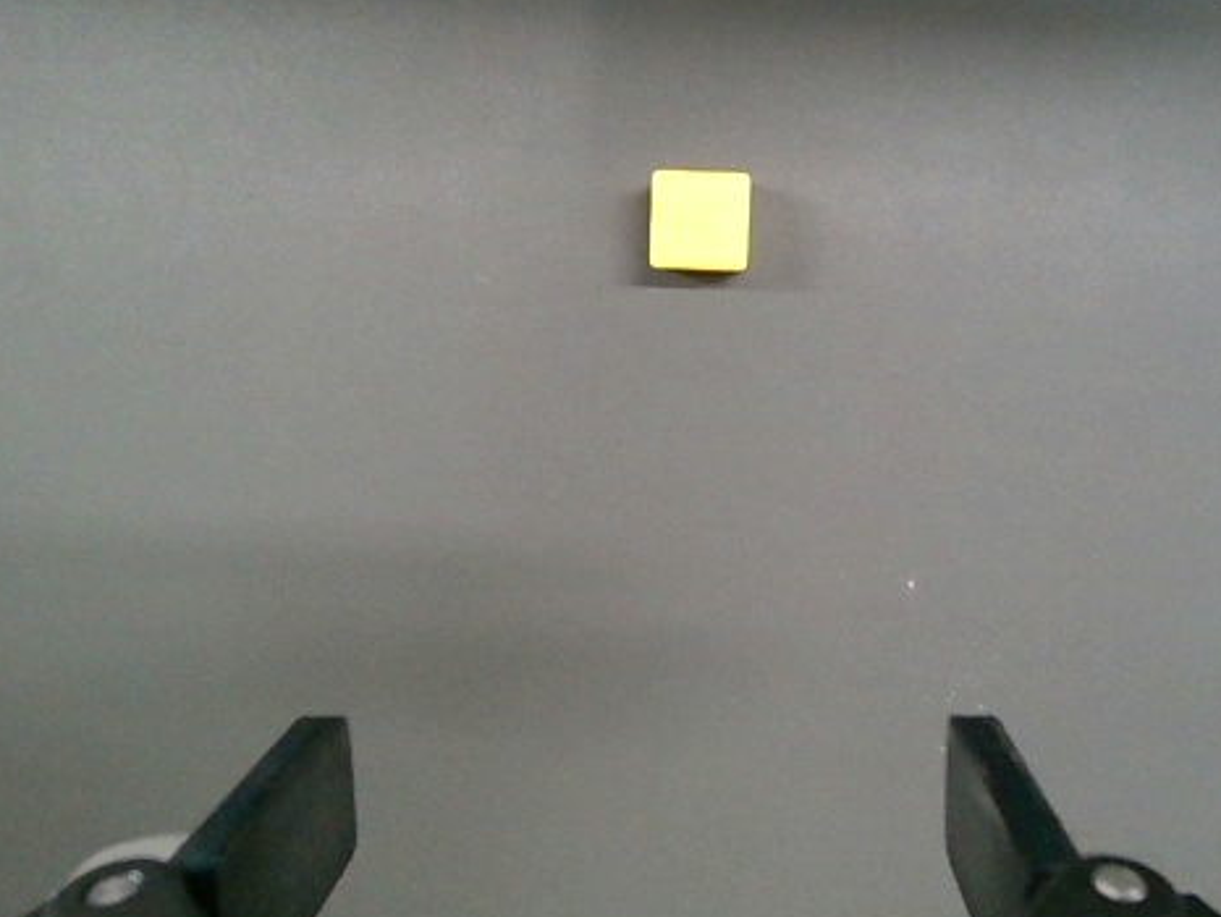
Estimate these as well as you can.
Q1. 3 centimeters wide hole, the yellow block pass or not
(yes/no)
A1. no

